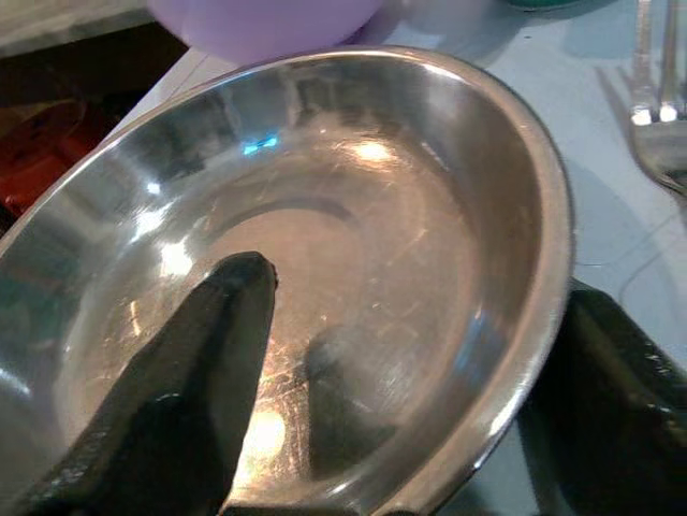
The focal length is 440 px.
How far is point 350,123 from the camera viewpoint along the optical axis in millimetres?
157

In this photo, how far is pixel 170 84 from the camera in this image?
26.3 cm

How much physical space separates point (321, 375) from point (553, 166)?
0.243 ft

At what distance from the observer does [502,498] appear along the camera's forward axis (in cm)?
8.1

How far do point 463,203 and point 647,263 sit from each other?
47mm

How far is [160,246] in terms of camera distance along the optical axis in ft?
0.566

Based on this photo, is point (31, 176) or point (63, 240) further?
point (31, 176)

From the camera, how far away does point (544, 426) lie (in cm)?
8.1

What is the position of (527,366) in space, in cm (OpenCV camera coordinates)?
(2.7, 1.7, 6.5)

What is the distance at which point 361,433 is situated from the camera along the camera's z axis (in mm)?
102

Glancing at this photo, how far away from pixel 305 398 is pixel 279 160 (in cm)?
9.6

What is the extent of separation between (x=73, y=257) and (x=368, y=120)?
12.2 centimetres

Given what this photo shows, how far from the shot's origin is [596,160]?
0.397ft

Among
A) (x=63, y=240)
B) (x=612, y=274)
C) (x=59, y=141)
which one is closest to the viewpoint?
(x=612, y=274)

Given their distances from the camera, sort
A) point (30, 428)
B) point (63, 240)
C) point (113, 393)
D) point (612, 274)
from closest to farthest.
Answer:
point (113, 393) → point (612, 274) → point (30, 428) → point (63, 240)

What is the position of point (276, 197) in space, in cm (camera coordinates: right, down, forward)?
(-2.6, -2.1, 16.6)

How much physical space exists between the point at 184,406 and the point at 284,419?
0.056 meters

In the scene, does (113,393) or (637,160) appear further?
(637,160)

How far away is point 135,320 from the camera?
160mm

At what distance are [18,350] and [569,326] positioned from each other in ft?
0.540

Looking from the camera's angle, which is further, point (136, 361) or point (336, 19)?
point (336, 19)

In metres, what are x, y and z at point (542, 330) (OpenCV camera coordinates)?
(0.030, 0.012, 0.067)

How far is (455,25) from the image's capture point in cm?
19.0
